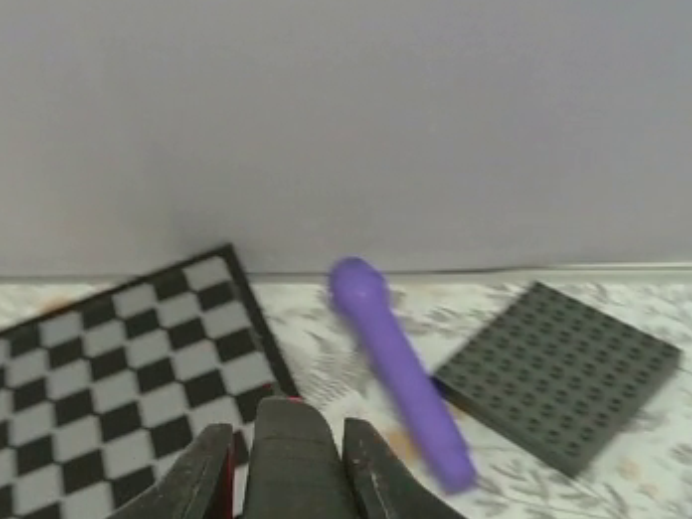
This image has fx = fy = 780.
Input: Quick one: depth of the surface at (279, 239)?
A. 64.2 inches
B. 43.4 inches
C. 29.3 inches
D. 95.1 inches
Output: C
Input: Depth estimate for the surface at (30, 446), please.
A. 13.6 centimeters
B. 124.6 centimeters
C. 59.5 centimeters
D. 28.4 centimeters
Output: C
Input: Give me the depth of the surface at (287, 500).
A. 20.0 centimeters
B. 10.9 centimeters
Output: B
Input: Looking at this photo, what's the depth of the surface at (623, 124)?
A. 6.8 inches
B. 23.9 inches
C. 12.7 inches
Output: B
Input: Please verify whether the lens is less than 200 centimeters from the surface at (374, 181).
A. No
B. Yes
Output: B
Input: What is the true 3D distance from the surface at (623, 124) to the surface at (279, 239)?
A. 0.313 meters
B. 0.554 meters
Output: A
